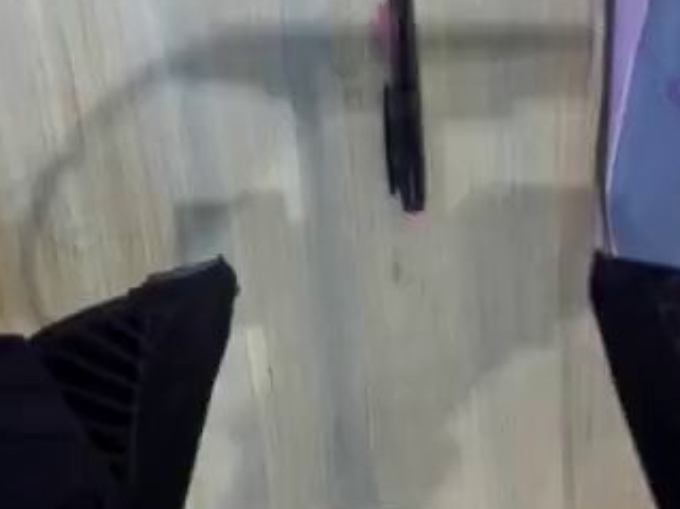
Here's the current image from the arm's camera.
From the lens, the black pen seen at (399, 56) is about 12.7 inches away.
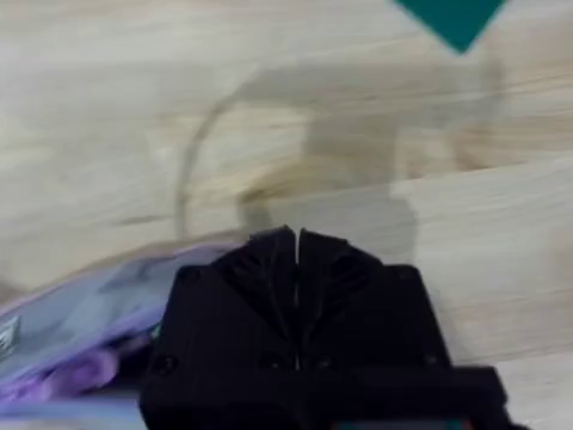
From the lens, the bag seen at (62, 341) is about 8.6 inches away.
